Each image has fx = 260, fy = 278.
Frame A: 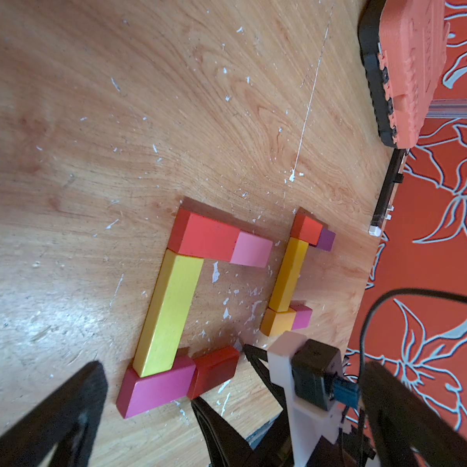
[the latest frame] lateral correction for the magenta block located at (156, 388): left
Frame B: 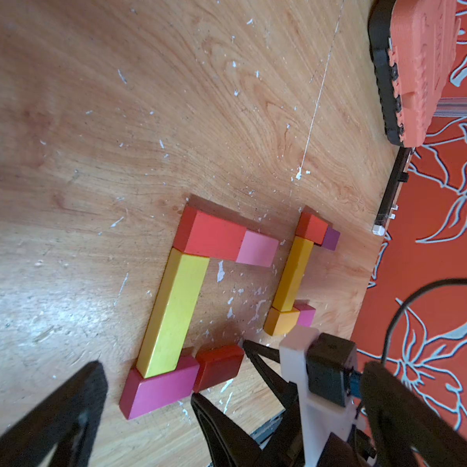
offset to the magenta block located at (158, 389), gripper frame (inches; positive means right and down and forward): [-2.2, 4.2, 2.5]
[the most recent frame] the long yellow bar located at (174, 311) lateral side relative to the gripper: left
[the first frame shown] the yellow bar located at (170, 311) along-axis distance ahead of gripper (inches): 3.4
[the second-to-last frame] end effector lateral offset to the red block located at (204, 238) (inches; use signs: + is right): -0.8
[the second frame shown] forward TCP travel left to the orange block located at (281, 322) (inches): 7.1
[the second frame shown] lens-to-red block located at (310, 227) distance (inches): 12.7
